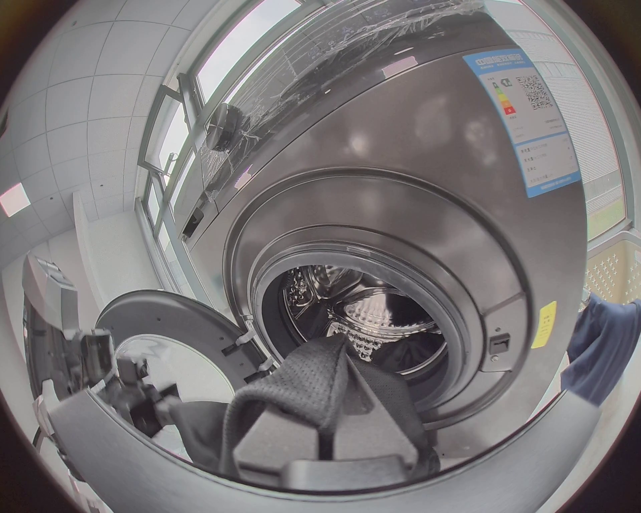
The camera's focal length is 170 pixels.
Input: depth of the point at (410, 346)
(in cm) Format: JSON
Output: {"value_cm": 32.6}
Input: depth check: the point at (338, 307) beyond the point at (313, 254)? Format: JSON
Output: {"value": true}
Input: By how much does the camera's distance to the point at (267, 315) exceed its distance to the point at (455, 220)? (in cm) Format: JSON
Output: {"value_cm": 18.2}
Input: What is the distance between the camera and the point at (342, 210)? (in cm) Format: JSON
Output: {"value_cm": 15.1}
Input: Say the depth of the point at (267, 262). (in cm) Format: JSON
Output: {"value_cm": 21.6}
Input: Distance of the point at (410, 346) relative to the point at (455, 220)? (in cm) Format: JSON
Output: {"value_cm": 33.0}
